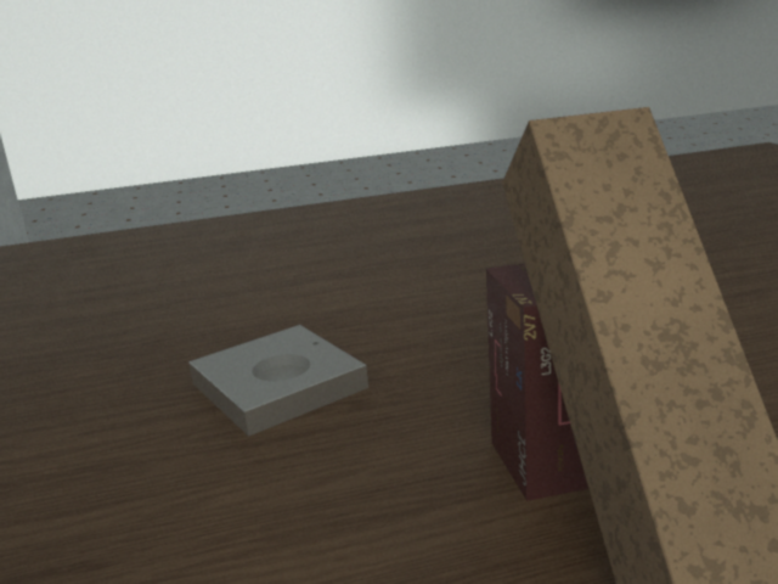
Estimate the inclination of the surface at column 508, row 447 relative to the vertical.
0 deg
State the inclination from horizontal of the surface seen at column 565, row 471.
90 deg
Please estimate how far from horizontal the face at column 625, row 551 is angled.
90 deg
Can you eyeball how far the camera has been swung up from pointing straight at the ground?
69 deg
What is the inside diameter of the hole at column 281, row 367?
35 mm
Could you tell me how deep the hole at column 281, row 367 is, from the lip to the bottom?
7 mm
